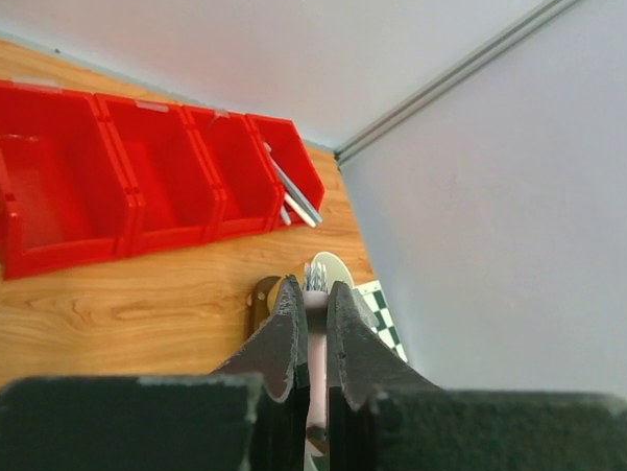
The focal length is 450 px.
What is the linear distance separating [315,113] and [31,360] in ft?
2.200

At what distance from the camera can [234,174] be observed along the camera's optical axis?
2.325ft

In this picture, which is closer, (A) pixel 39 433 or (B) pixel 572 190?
(A) pixel 39 433

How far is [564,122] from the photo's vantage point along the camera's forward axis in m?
0.781

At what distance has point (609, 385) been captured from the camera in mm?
711

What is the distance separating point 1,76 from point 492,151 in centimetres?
78.1

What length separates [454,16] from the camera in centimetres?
77.0

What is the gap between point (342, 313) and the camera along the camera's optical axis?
0.110 meters

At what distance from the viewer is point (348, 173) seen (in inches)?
42.36

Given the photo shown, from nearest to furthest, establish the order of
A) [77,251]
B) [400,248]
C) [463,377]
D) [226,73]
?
[77,251] → [226,73] → [463,377] → [400,248]

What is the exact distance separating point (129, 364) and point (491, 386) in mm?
651

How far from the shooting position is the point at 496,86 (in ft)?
2.831

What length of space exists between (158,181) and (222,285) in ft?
0.545

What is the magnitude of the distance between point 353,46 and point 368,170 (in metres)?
0.330

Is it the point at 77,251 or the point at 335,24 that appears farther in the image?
the point at 335,24

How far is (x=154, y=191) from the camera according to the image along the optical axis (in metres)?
0.602

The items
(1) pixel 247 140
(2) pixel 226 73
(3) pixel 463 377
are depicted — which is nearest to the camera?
(1) pixel 247 140

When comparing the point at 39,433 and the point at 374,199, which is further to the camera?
the point at 374,199

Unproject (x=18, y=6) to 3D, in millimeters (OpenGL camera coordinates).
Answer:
(-347, 269, -532)

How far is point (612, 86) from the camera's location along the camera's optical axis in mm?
736

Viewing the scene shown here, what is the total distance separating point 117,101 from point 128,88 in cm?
16.9

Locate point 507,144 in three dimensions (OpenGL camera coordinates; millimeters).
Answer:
(367, 172, -843)

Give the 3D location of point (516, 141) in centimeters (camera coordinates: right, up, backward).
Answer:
(38.0, 17.6, -83.2)
